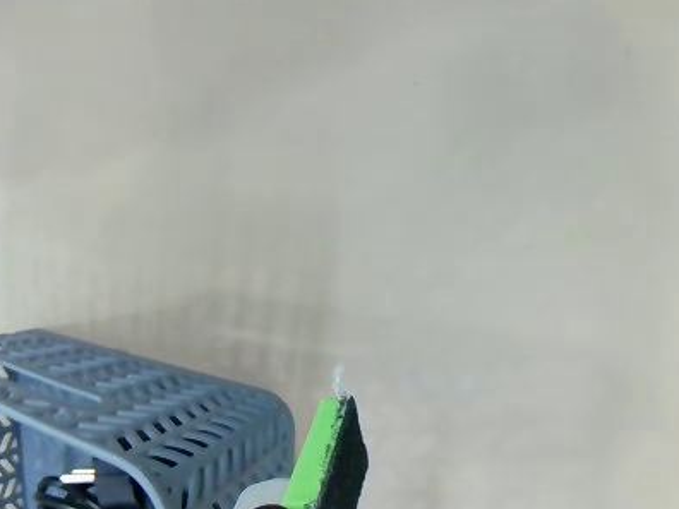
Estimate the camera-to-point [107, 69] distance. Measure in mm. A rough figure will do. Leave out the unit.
339
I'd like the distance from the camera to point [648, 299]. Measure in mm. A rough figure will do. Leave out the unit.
252
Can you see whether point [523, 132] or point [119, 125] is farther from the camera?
point [119, 125]
